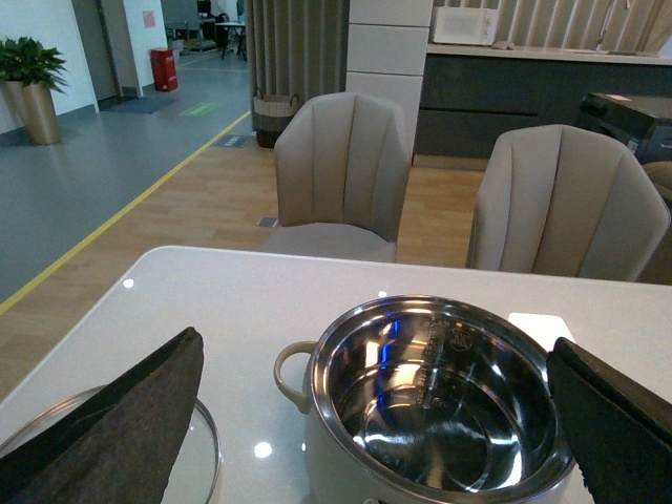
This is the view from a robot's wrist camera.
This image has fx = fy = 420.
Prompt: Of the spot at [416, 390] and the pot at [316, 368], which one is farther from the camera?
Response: The spot at [416, 390].

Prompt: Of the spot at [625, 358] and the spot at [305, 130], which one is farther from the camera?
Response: The spot at [305, 130].

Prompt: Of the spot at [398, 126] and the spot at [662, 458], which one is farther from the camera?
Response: The spot at [398, 126].

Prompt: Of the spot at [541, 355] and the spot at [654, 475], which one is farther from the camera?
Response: The spot at [541, 355].

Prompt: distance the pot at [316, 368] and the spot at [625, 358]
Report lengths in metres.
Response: Approximately 0.512 m.

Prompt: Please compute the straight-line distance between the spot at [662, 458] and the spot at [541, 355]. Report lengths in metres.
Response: Approximately 0.369 m.

